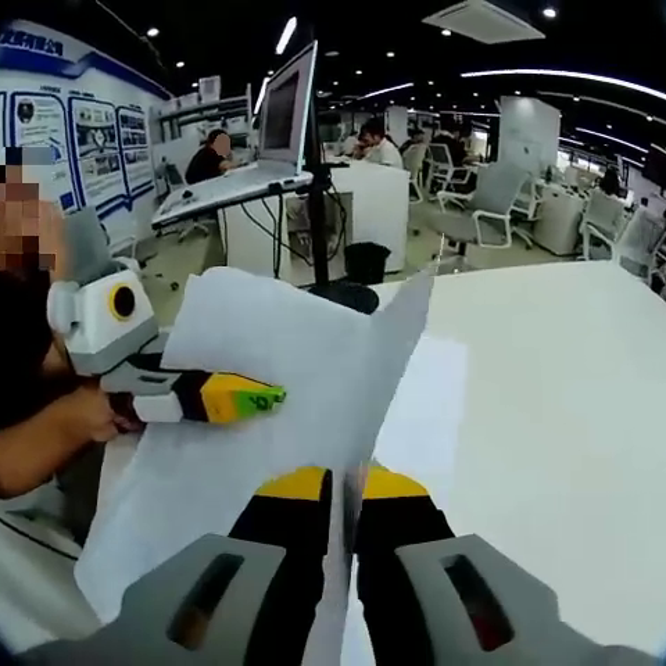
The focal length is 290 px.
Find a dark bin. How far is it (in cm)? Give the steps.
Pixel: (365, 257)
Endpoints: (346, 262), (385, 262)
Apparent size = 385 − 346 = 39 px
Physical size ≈ 24.7 cm
Depth = focal length × physical size ÷ apparent size = 290 × 24.7 ÷ 39 = 183.7 cm
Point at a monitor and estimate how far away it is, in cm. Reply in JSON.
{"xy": [289, 89], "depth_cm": 38.8}
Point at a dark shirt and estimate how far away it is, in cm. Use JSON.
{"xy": [206, 163], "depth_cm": 253.7}
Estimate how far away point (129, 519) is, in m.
0.15
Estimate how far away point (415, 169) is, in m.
2.32
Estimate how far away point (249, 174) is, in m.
0.51
